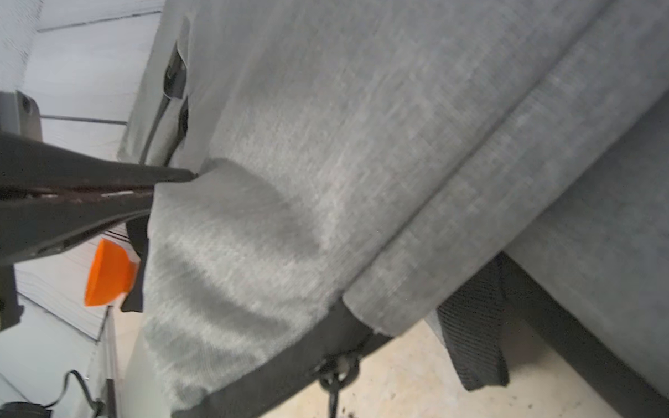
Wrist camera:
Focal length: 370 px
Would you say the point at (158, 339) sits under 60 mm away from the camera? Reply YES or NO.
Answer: NO.
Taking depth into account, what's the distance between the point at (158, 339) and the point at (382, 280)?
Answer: 79 mm.
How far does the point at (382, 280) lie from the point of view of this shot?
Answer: 82 mm.
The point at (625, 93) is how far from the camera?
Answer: 63 mm.
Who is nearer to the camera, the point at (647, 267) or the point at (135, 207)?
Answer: The point at (647, 267).
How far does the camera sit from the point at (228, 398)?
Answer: 103 mm.
